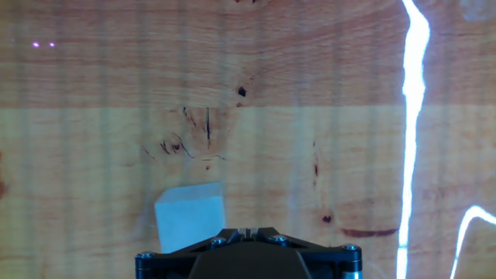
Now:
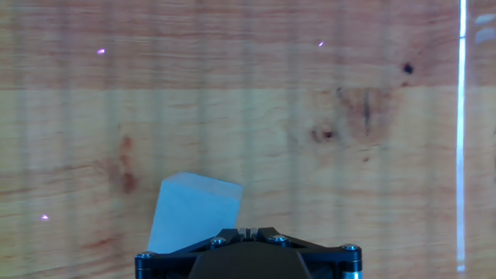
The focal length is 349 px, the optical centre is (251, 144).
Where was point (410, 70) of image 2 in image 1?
[243, 93]
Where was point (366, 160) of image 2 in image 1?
[208, 168]
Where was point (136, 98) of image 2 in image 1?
[6, 115]
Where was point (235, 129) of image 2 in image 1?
[94, 142]
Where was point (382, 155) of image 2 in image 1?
[222, 164]
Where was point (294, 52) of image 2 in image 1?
[144, 76]
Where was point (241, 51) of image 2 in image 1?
[97, 75]
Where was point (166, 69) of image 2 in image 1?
[31, 90]
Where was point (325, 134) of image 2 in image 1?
[173, 146]
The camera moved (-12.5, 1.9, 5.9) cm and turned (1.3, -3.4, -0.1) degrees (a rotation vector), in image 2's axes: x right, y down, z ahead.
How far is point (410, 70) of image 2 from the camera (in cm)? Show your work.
In image 1: (243, 93)
Lens distortion: small
Corrected for the turn = (243, 93) rotated by (-1.3, 3.4, 0.1) degrees = (264, 101)
Parallax in x = 264 − 410 = -146 px
Pixels from centre = 264 − 251 = 13 px
Depth = (focal length × move right − pixels from centre × move ahead) ÷ parallax = (349 × (-12.5) − 13 × 5.9) ÷ (-146) = (-4362.5 − 76.7) ÷ (-146) = -4439.2 ÷ (-146) = 30.4 cm
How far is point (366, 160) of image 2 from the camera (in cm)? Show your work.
In image 1: (208, 168)
Lens distortion: small
Corrected for the turn = (208, 168) rotated by (-1.3, 3.4, 0.1) degrees = (229, 176)
Parallax in x = 229 − 366 = -137 px
Pixels from centre = 229 − 251 = -22 px
Depth = (focal length × move right − pixels from centre × move ahead) ÷ parallax = (349 × (-12.5) − (-22) × 5.9) ÷ (-137) = (-4362.5 − (-129.8)) ÷ (-137) = -4232.7 ÷ (-137) = 30.9 cm
